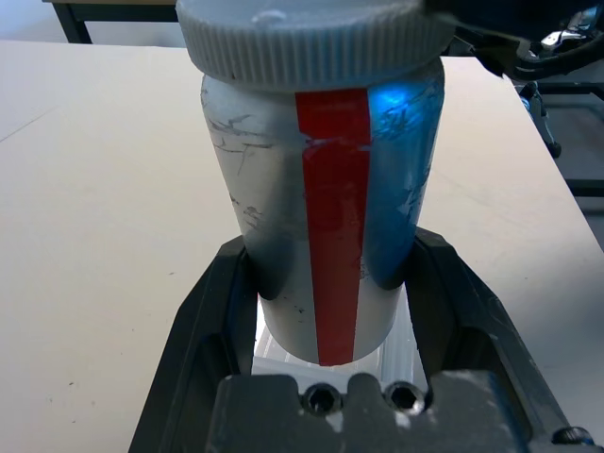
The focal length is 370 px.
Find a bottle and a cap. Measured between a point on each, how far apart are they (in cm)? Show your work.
Bottle: pixel (324, 92), depth ≈ 6.1 cm
Cap: pixel (259, 44), depth ≈ 5.5 cm
Difference across the image ≈ 1.1 cm
Depth difference = 6.1 − 5.5 = 0.6 cm
Distance = √(difference across the image² + depth difference²) = √(1.1² + 0.6²) = 1.3 cm
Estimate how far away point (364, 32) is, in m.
0.054
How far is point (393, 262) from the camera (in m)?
0.096
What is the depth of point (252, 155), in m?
0.070
